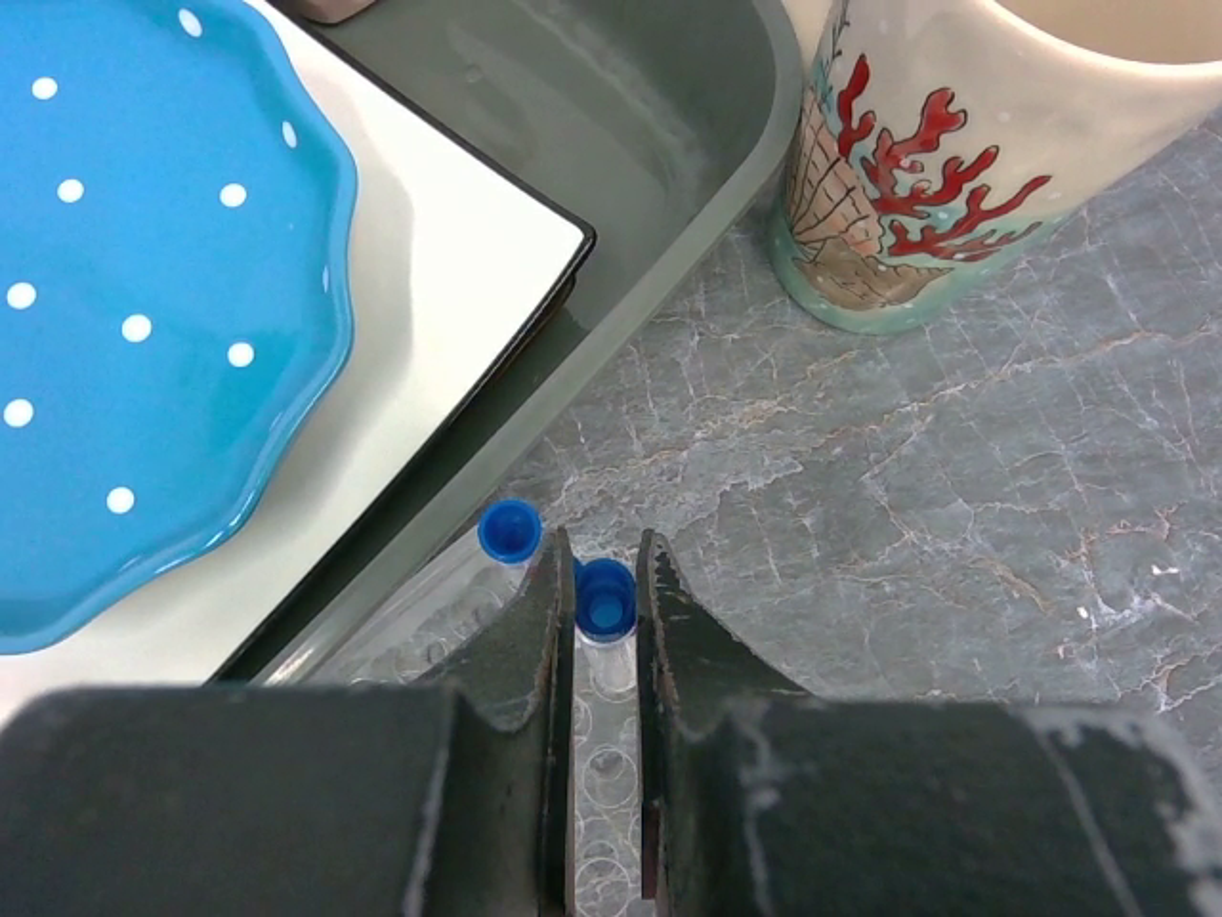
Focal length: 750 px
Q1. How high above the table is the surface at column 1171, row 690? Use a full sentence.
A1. The surface at column 1171, row 690 is 0 mm above the table.

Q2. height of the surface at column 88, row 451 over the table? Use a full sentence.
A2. Measured up from the table, the surface at column 88, row 451 is at 49 mm.

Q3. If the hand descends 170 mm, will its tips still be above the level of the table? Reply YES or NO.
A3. NO

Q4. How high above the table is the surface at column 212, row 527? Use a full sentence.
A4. Relative to the table, the height of the surface at column 212, row 527 is 61 mm.

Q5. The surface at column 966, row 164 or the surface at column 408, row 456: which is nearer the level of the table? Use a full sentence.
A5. Of the surface at column 966, row 164 and the surface at column 408, row 456, the surface at column 408, row 456 is lower.

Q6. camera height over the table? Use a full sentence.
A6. The lens's height over the table is 244 mm.

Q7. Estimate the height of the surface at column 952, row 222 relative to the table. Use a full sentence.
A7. Measured up from the table, the surface at column 952, row 222 is at 82 mm.

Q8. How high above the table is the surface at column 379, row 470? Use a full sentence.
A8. Relative to the table, the height of the surface at column 379, row 470 is 34 mm.

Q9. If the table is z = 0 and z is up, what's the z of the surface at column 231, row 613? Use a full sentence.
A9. The surface at column 231, row 613 is 33 mm above the table.

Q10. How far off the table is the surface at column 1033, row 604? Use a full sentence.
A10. The surface at column 1033, row 604 is 0 mm above the table.

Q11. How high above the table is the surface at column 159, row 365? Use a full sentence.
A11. Measured up from the table, the surface at column 159, row 365 is at 51 mm.

